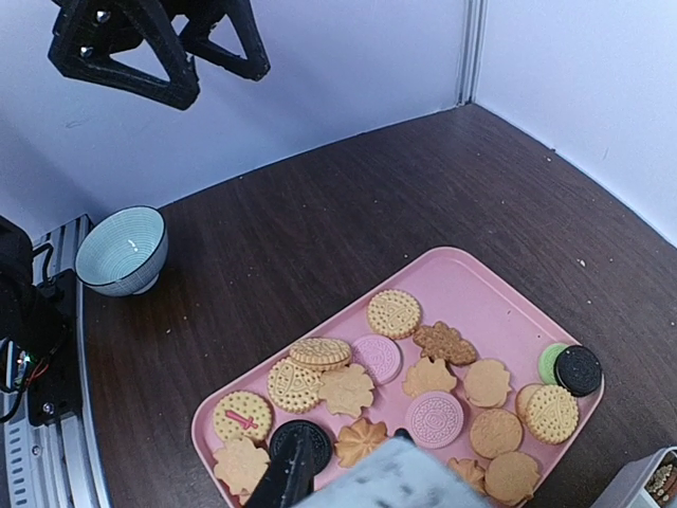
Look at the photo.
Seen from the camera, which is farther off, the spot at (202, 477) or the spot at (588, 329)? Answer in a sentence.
In this photo, of the spot at (202, 477) and the spot at (588, 329), the more distant one is the spot at (588, 329).
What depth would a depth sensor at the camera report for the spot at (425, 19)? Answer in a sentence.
The spot at (425, 19) has a depth from the camera of 51.0 cm.
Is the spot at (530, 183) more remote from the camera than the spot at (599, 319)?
yes
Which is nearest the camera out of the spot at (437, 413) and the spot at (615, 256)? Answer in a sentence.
Checking the spot at (437, 413) against the spot at (615, 256), the one with less depth is the spot at (437, 413).
